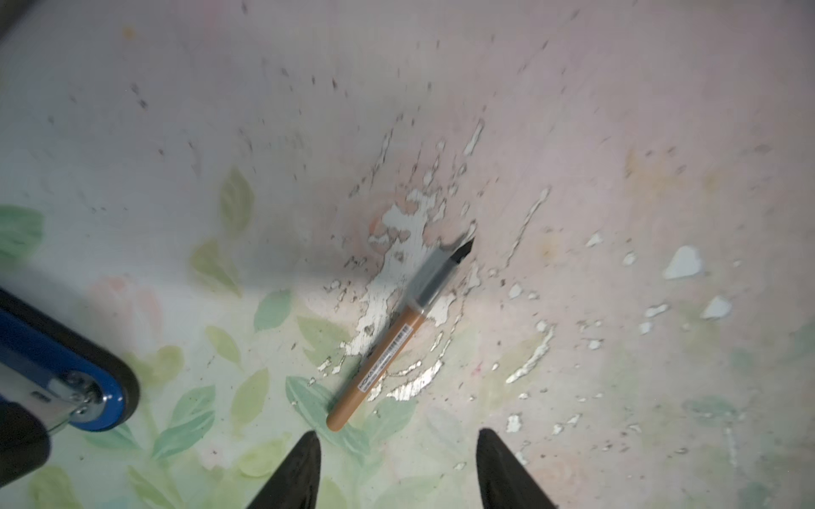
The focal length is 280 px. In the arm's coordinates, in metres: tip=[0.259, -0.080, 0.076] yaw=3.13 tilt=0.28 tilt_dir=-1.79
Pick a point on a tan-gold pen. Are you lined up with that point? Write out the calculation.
Tan-gold pen: pixel (383, 348)
Where the gripper would land: (387, 358)
Gap right in the picture ≈ -0.002 m
Gap up in the picture ≈ 0.005 m
Picture right, in the arm's axes = (cos(yaw), sin(yaw)) = (cos(3.13), sin(3.13)) = (-1.000, 0.012)
Picture up, in the arm's axes = (-sin(yaw), cos(yaw)) = (-0.012, -1.000)
Move = gap right × picture right + gap up × picture up = -0.002 × (-1.000, 0.012) + 0.005 × (-0.012, -1.000) = (0.002, -0.005) m
New position = tip + move = (0.259, -0.080) + (0.002, -0.005) = (0.261, -0.085) m
Length of the move = √(0.002² + (-0.005)²) = 0.005 m
Lined up (within 0.02 m)? 0.005 < 0.02, so yes
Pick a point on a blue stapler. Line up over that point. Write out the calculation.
Blue stapler: pixel (66, 375)
Where the gripper would land: (387, 358)
Gap right in the picture ≈ -0.168 m
Gap up in the picture ≈ -0.006 m
Picture right, in the arm's axes = (cos(yaw), sin(yaw)) = (cos(3.13), sin(3.13)) = (-1.000, 0.012)
Picture up, in the arm's axes = (-sin(yaw), cos(yaw)) = (-0.012, -1.000)
Move = gap right × picture right + gap up × picture up = -0.168 × (-1.000, 0.012) + (-0.006) × (-0.012, -1.000) = (0.168, 0.004) m
New position = tip + move = (0.259, -0.080) + (0.168, 0.004) = (0.427, -0.076) m
Length of the move = √(0.168² + 0.004²) = 0.168 m
Lined up to begin with (within 0.02 m)? 0.168 ≥ 0.02, so no
